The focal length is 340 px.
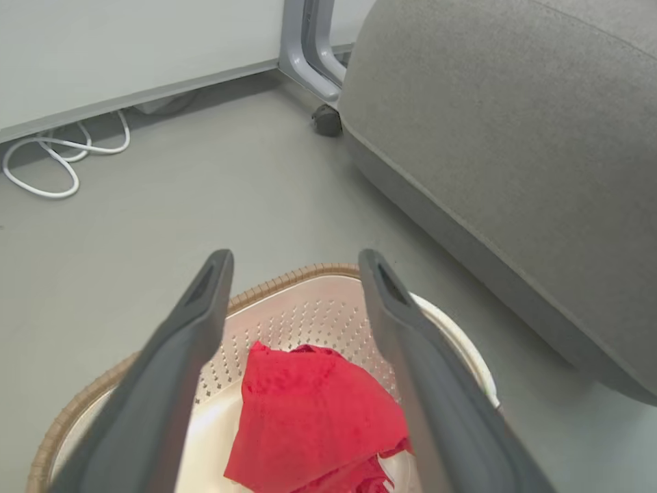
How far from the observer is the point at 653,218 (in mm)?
270

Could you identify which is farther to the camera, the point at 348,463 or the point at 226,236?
the point at 226,236

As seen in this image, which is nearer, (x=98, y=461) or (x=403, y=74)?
(x=98, y=461)

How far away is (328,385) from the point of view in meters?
0.281

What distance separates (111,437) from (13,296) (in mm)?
475

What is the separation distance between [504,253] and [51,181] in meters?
0.641

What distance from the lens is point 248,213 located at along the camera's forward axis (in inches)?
20.36

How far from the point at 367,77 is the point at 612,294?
356 millimetres

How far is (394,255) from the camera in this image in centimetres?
52.4

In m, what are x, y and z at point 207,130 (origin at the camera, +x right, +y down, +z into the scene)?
(-0.229, -0.220, 0.612)

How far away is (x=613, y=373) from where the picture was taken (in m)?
0.356

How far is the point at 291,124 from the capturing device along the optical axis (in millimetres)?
670

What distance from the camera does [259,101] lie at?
2.279 ft

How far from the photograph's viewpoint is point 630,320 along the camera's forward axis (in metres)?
0.313

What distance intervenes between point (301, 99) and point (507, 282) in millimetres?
559

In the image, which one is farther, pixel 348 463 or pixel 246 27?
pixel 246 27

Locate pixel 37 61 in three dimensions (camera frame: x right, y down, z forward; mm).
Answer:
(-385, -245, 397)

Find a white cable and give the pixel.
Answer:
(54, 157)
